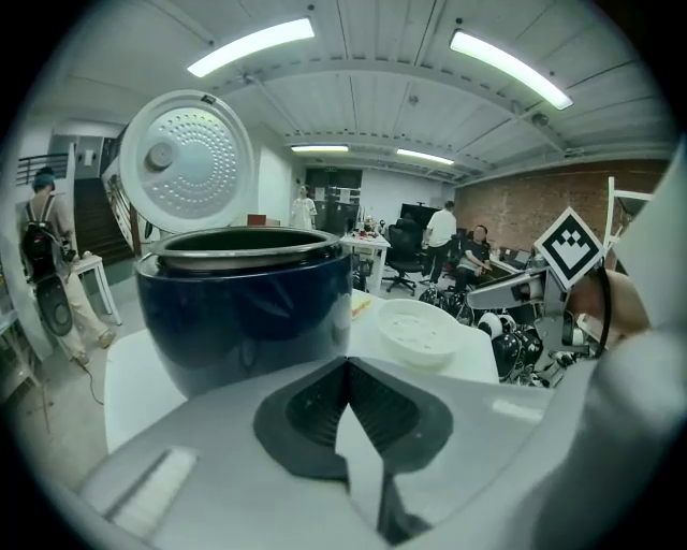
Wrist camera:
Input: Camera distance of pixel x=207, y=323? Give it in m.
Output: 0.09m
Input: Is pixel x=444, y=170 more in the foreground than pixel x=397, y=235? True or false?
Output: false
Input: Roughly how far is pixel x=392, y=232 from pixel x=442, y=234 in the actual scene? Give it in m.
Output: 0.87m
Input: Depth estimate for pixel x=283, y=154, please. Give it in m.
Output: 3.19m
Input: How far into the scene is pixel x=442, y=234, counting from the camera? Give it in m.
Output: 2.42m
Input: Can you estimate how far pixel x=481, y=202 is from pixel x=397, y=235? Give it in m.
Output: 2.79m
